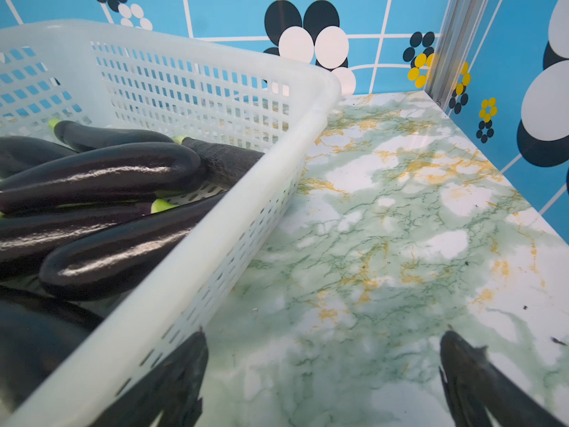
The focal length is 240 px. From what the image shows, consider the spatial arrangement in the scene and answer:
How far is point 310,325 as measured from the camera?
0.166m

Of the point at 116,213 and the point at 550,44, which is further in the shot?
the point at 550,44

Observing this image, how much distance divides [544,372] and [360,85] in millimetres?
427

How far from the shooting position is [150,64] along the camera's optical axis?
0.268m

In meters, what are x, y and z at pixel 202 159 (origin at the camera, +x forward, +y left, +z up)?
(0.214, 0.068, 0.044)

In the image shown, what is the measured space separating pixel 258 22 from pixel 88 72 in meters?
0.223

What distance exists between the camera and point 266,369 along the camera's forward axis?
15.4cm

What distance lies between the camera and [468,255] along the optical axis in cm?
18.6

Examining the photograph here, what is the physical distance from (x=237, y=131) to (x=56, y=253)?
165mm

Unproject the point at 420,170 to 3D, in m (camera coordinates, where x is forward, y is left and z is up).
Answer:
(0.255, -0.158, 0.046)

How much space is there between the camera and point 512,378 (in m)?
0.132

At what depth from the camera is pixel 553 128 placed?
0.786 ft

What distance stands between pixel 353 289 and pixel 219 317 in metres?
0.099

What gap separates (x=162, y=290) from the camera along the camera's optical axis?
2.98 inches

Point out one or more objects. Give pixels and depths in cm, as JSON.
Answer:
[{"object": "basket", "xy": [221, 228], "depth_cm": 8.8}, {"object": "topmost eggplant", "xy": [91, 177], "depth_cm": 18.2}]

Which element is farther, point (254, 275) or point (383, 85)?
point (383, 85)

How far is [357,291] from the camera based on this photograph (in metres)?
0.177

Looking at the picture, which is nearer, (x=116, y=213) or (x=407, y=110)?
(x=116, y=213)
